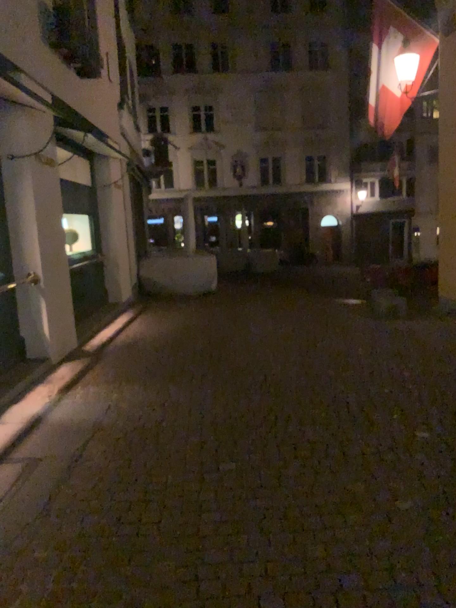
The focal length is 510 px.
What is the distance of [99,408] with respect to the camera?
13.8ft

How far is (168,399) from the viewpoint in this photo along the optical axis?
14.6 feet

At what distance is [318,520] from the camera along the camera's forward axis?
257 cm

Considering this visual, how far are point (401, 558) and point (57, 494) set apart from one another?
5.96ft

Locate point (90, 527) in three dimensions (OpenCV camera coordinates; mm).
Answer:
(-682, 1147, 2545)

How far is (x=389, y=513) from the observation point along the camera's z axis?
2604 millimetres

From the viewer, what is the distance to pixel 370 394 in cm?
436

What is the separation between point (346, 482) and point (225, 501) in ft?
2.33

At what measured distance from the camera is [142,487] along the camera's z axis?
2.94 m

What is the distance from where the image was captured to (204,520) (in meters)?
2.61

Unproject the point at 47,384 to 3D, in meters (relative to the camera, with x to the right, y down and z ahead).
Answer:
(-1.70, 0.83, 4.82)

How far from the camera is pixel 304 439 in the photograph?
11.6 feet

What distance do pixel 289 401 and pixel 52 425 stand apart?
1896mm

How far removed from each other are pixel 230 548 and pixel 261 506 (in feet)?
1.27

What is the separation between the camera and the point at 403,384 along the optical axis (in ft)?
15.0

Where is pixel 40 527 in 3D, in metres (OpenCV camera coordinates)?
(-0.93, 1.14, 2.54)
